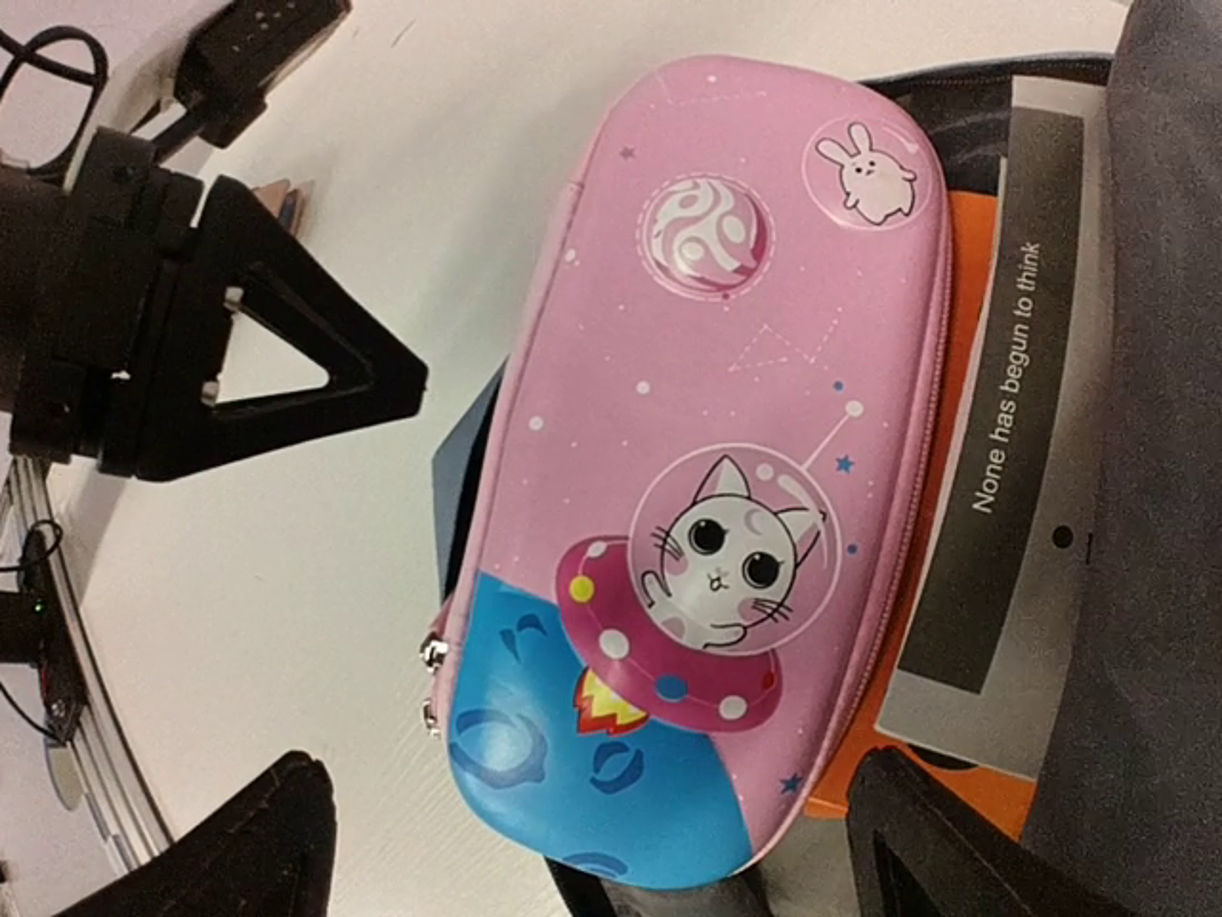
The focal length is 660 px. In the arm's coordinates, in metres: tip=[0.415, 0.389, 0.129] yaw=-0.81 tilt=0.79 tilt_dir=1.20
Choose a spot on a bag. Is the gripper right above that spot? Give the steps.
Bag: pixel (663, 621)
Where the gripper would land: (697, 732)
Offset right in the picture ≈ -0.006 m
Offset up in the picture ≈ 0.027 m
Picture right, in the arm's axes = (cos(yaw), sin(yaw)) = (cos(-0.81), sin(-0.81)) = (0.689, -0.724)
Picture up, in the arm's axes = (-sin(yaw), cos(yaw)) = (0.724, 0.689)
Move = offset right × picture right + offset up × picture up = -0.006 × (0.689, -0.724) + 0.027 × (0.724, 0.689) = (0.015, 0.023) m
Goal = tip + move = (0.415, 0.389) + (0.015, 0.023) = (0.430, 0.412) m
Distance to move = √(0.015² + 0.023²) = 0.027 m
Lined up (within 0.02 m)? 0.027 ≥ 0.02, so no
